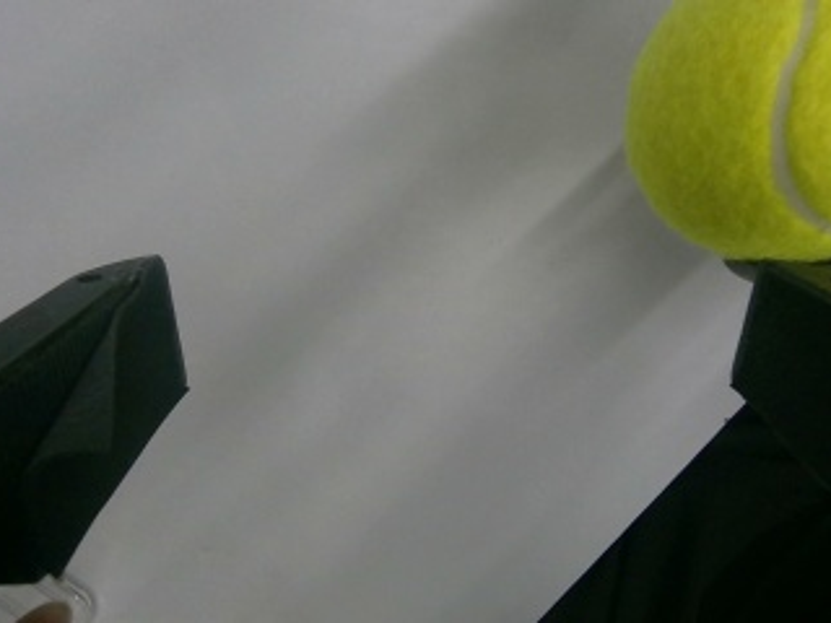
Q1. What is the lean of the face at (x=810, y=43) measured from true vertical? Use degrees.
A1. 53 deg

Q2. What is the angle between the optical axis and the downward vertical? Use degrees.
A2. 14 deg

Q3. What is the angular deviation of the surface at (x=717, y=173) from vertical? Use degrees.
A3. 22 deg

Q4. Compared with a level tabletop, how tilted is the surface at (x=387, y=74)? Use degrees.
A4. 0 deg

